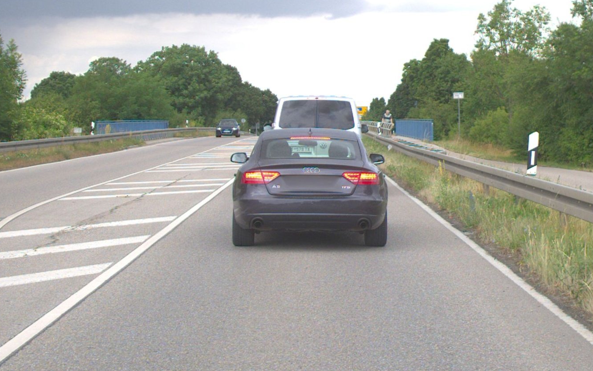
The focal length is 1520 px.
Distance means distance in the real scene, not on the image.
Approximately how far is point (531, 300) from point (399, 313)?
1426 mm

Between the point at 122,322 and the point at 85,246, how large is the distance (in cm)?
661

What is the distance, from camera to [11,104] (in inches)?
2406

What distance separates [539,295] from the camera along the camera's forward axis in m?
13.1

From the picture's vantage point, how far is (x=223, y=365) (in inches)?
372

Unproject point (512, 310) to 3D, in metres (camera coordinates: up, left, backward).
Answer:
(-0.98, -1.71, -12.04)

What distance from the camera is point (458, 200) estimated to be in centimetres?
2405

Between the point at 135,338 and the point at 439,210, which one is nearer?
the point at 135,338

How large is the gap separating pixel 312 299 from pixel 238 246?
5296 mm

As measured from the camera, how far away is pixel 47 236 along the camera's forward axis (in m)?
19.1

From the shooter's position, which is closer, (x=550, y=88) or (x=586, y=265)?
(x=586, y=265)

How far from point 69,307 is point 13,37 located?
5106 centimetres

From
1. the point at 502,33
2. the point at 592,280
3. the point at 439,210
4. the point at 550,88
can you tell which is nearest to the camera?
the point at 592,280

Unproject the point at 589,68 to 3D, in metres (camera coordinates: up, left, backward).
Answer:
(3.59, -9.07, -46.81)

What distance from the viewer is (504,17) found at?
6147 cm

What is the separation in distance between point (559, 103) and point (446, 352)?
42.7m

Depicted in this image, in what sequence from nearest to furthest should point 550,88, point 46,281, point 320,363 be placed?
point 320,363 < point 46,281 < point 550,88

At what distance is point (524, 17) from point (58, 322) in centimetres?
5281

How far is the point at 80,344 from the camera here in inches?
404

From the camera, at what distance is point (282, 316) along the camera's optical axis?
38.2 ft

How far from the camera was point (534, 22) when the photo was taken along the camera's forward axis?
61074mm

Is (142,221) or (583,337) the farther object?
(142,221)

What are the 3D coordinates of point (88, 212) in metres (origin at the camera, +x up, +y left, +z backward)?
(-0.42, 3.21, -23.58)
